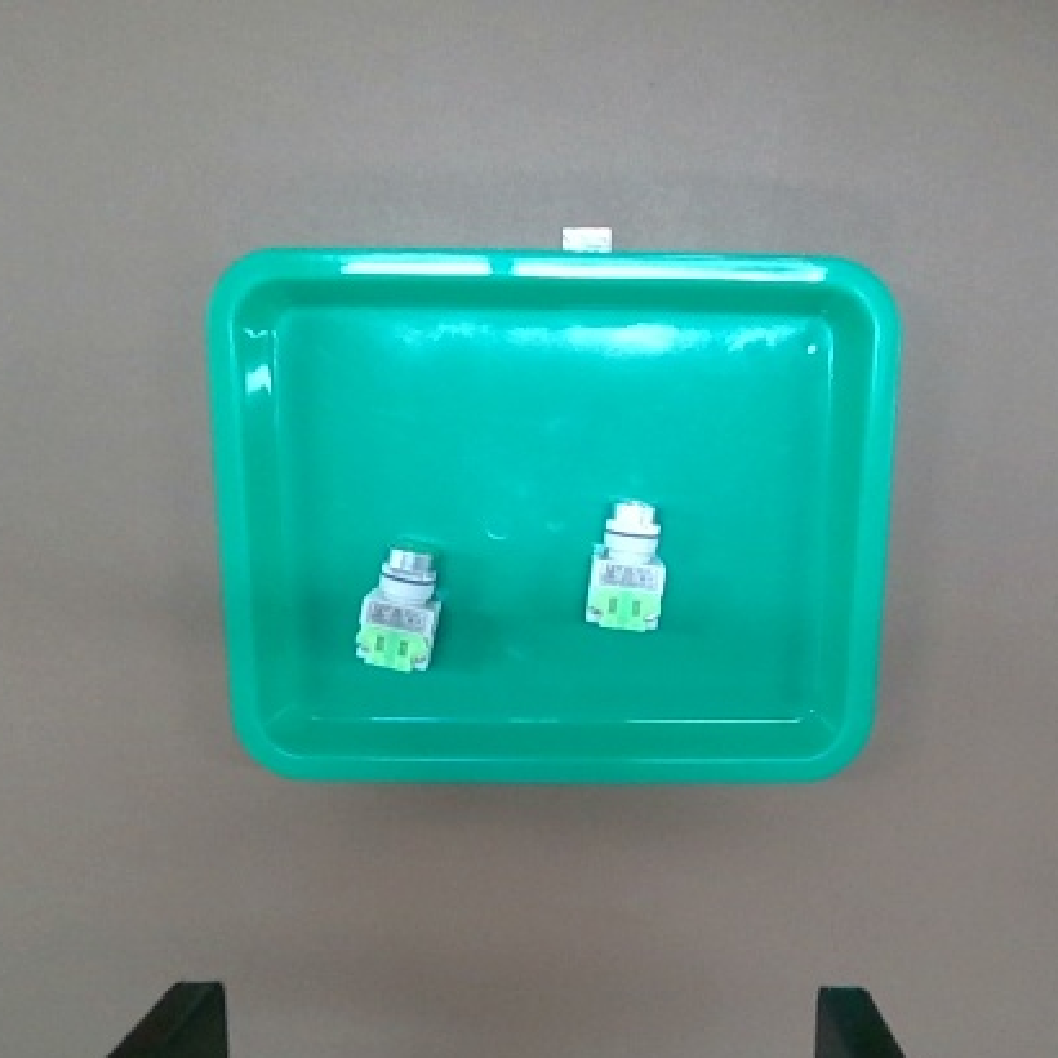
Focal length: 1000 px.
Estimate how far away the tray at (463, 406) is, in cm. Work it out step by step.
Actual size ≈ 33.0 cm
Opposite edges: (220, 516), (886, 516)
Apparent size = 886 - 220 = 666 px
Depth = focal length * actual size / apparent size = 1000 * 33.0 / 666 = 49.5 cm
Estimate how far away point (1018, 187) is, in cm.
49.4
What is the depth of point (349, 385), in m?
0.51
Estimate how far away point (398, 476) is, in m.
0.52
